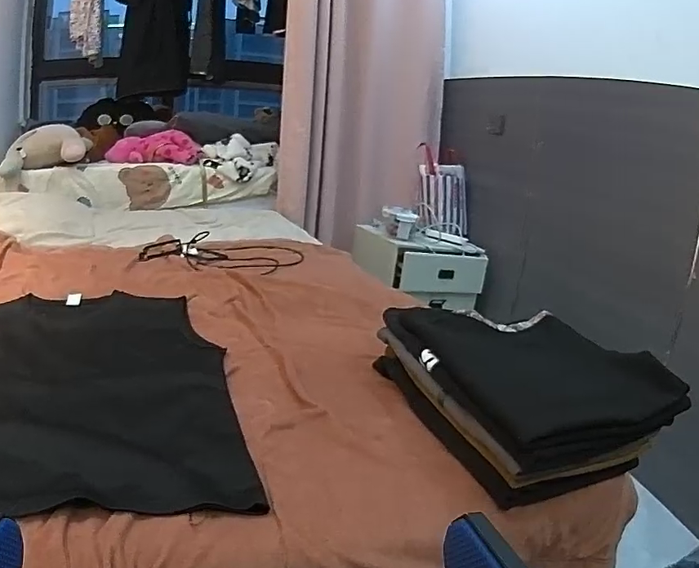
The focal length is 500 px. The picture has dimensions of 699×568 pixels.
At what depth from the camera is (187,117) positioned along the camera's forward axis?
6.707 ft

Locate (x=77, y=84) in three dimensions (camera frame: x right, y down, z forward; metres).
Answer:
(-1.339, -1.113, 2.325)

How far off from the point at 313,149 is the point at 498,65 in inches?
34.10

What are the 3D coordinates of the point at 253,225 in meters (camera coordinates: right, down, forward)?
(-0.289, -0.182, 1.580)

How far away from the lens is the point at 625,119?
57.27 inches

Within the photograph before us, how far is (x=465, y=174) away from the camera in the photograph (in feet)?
7.08

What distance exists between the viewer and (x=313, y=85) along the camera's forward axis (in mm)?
1881

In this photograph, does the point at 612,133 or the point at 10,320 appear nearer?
the point at 10,320

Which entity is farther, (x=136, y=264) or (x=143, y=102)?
(x=143, y=102)

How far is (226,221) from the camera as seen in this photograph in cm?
161.0

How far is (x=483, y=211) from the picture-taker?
81.43 inches

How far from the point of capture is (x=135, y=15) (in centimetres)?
189.0

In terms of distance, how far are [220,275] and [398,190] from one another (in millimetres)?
1360

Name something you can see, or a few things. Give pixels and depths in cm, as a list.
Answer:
- white nightstand (427,265): 189.9 cm

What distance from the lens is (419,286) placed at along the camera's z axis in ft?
6.27

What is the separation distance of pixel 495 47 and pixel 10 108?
2.17 metres

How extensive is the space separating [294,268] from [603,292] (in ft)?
3.55

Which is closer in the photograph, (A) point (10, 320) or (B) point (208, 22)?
(A) point (10, 320)
